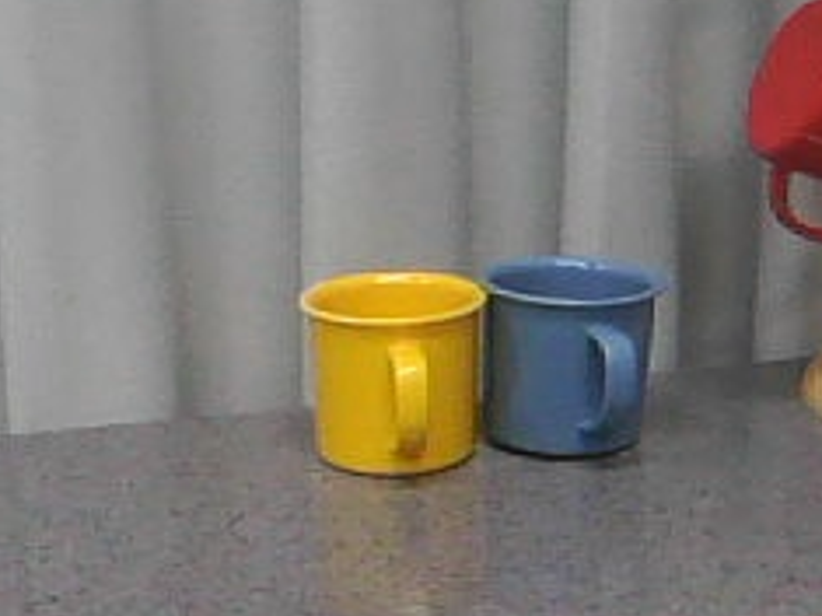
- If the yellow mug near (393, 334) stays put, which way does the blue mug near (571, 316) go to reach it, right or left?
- left
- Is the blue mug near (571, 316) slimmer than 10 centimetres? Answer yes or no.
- yes
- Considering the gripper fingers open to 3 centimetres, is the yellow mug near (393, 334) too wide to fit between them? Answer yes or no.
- yes
